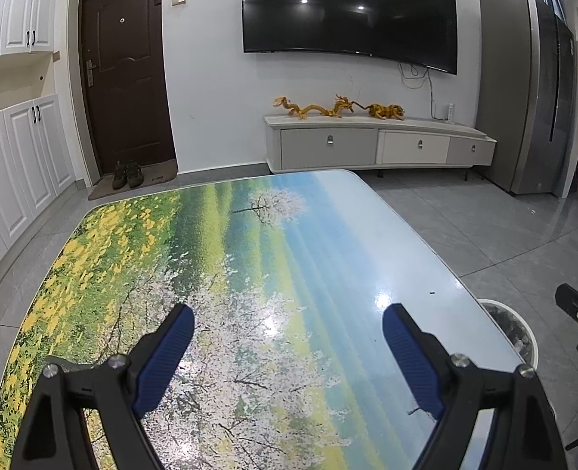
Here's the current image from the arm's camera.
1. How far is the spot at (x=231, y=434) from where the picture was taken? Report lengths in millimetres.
152 mm
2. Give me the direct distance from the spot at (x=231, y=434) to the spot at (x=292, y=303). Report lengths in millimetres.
144 mm
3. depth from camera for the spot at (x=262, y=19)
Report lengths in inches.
43.7 in
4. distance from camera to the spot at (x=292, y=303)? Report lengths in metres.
0.264 m
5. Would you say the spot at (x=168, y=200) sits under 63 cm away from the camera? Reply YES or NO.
YES
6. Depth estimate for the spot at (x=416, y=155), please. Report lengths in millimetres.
1550 mm
